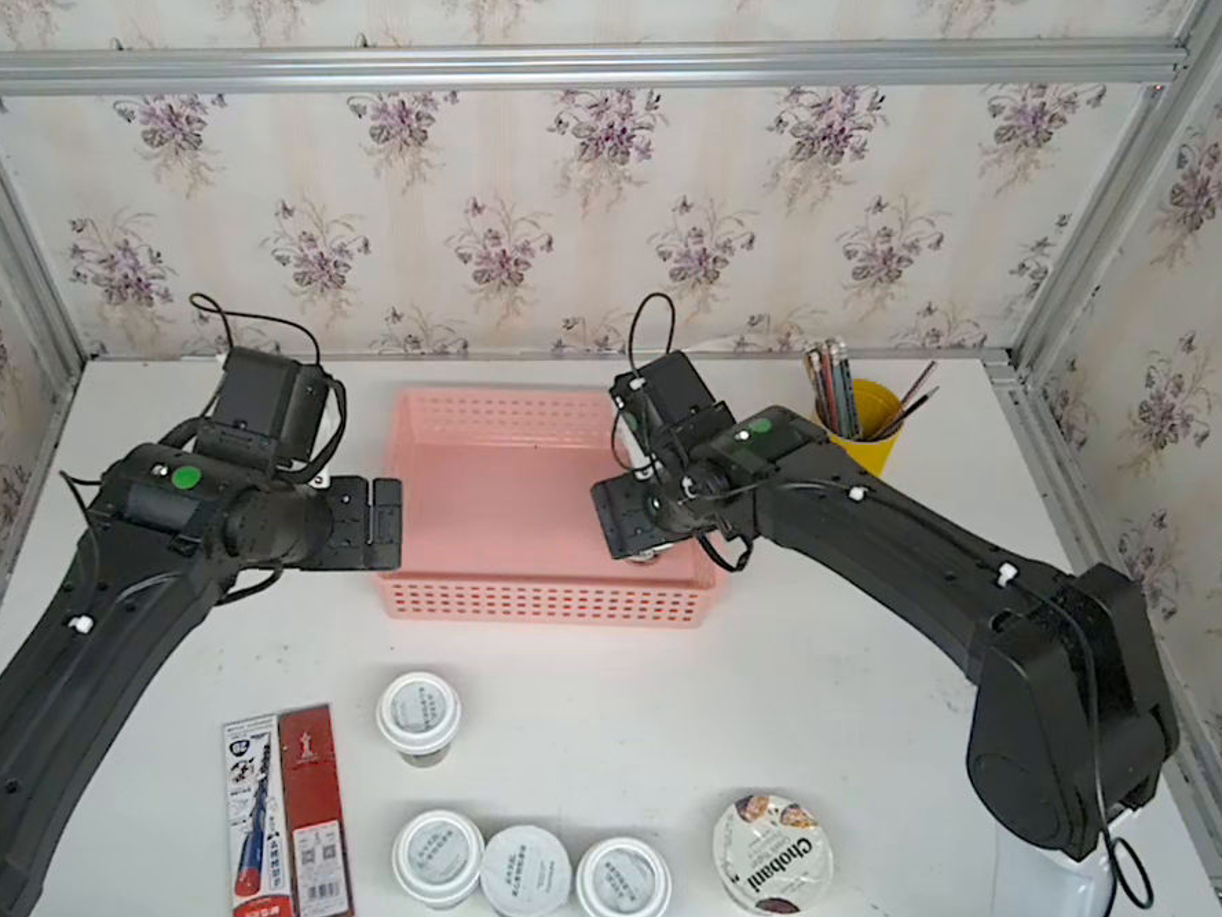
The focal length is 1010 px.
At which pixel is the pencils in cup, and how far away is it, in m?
(830, 368), 0.998 m
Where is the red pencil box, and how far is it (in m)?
(319, 850), 0.843 m
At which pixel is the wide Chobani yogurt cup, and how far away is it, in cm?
(774, 854), 80.8 cm
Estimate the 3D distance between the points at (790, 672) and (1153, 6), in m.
0.72
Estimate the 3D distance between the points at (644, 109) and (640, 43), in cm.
7.3
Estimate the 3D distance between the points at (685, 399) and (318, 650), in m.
0.47
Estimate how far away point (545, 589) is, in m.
0.94
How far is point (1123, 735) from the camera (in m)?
0.52
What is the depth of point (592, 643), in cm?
97.7
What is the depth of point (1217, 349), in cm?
98.0
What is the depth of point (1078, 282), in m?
1.17
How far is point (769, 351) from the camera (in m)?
1.27
